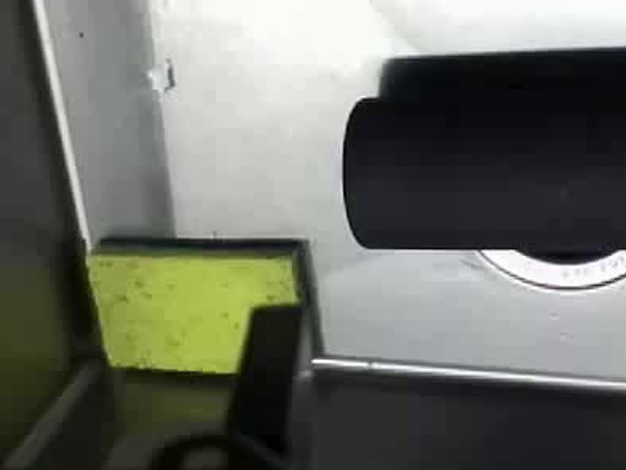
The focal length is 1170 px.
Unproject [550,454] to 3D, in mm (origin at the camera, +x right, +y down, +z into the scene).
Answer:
(124, 114, 602)

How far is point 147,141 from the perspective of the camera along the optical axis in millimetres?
634

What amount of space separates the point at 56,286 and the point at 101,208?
4.9 cm

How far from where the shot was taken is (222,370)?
68.4cm

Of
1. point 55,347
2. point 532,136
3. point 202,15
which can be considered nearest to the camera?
point 532,136

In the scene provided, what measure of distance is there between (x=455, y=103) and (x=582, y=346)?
16.4cm

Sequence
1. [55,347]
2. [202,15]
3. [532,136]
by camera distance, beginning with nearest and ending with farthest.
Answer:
[532,136] → [202,15] → [55,347]

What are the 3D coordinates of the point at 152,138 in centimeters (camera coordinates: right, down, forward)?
(-8.4, -5.1, 63.2)

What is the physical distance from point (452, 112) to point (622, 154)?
0.271 ft

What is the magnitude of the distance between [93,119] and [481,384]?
25.7 cm

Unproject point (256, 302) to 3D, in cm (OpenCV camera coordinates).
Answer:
(-3.0, 3.8, 65.6)

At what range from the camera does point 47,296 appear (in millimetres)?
646

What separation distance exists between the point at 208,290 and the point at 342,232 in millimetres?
87

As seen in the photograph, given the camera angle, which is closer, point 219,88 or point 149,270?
point 219,88

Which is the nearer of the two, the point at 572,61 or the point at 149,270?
the point at 572,61

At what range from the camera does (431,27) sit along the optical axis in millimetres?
556

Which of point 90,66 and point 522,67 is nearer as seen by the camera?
point 522,67

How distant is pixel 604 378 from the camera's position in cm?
62.7

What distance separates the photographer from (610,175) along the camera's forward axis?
494 mm

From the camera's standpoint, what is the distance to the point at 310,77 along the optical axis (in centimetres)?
58.6

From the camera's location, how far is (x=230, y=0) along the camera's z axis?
0.58 meters

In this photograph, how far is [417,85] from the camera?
57.2cm

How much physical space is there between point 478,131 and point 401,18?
7.4 centimetres
